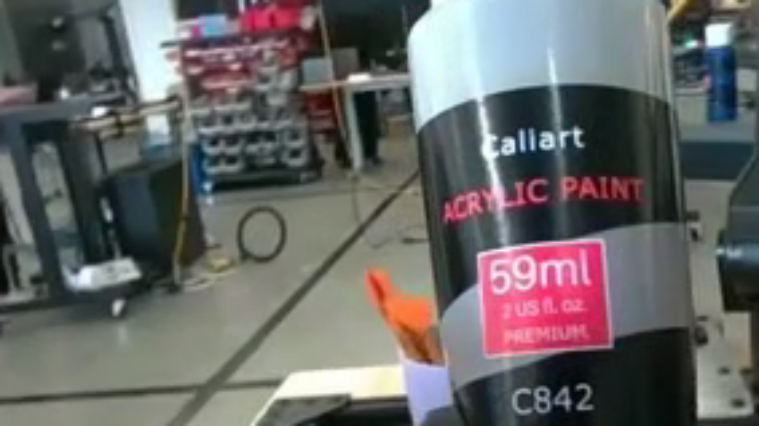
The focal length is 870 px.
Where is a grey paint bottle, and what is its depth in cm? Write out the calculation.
Position in the image: (537, 41)
Edge pixels: (432, 247), (683, 221)
Apparent size = sqrt((683 - 432)^2 + (247 - 221)^2) = 252 px
Physical size ≈ 2.9 cm
Depth = focal length * physical size / apparent size = 870 * 2.9 / 252 = 10.0 cm
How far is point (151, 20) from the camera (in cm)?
524.0
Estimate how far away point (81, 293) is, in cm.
389.2
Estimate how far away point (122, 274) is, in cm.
400.7
